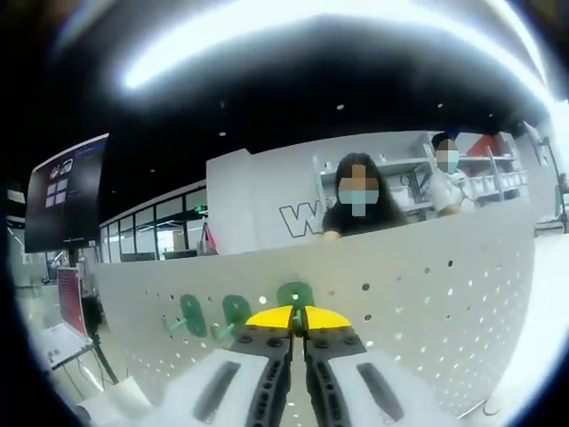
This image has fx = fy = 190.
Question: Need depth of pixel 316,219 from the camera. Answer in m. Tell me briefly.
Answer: Pixel 316,219 appears at a camera distance of 2.658 meters.

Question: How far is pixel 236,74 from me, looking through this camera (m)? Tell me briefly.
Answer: Pixel 236,74 appears at a camera distance of 1.449 meters.

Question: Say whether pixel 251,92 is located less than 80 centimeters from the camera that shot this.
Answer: Nope.

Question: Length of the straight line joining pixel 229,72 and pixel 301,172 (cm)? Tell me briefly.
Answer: Pixel 229,72 and pixel 301,172 are 175.6 centimeters apart.

